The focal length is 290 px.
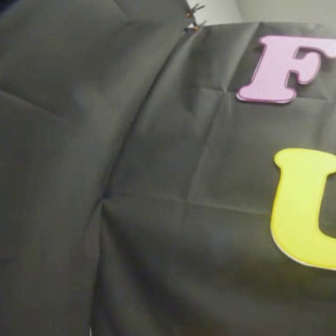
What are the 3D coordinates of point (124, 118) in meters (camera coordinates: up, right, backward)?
(0.186, -0.164, -0.960)

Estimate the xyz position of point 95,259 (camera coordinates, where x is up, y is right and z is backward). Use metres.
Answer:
(-0.280, -0.245, -0.827)

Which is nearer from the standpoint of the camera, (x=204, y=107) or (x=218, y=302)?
(x=218, y=302)

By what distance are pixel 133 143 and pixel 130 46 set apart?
1.290 ft

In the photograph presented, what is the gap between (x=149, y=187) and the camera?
883 millimetres

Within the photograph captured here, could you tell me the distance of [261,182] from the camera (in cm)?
73.1

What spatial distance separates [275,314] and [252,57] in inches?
37.31

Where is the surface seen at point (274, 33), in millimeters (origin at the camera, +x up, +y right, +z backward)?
(606, 320, -965)

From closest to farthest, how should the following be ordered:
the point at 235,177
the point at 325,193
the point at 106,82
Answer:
the point at 325,193
the point at 235,177
the point at 106,82

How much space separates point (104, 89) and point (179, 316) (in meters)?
0.788

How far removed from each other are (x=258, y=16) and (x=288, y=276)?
2.662 m

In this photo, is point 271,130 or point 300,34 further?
point 300,34

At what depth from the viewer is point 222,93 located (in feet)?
3.052

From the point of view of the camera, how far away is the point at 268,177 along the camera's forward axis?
0.728 metres

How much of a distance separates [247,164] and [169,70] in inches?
21.91

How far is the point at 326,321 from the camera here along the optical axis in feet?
1.702

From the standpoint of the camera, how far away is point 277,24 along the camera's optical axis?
985 millimetres

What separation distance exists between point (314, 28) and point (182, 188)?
0.815 meters

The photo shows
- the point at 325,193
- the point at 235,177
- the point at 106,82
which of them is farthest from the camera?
the point at 106,82

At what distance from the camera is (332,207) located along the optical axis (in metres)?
0.616

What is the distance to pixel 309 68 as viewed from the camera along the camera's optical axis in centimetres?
82.3

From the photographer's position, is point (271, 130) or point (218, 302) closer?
point (218, 302)

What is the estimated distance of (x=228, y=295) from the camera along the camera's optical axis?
26.47 inches
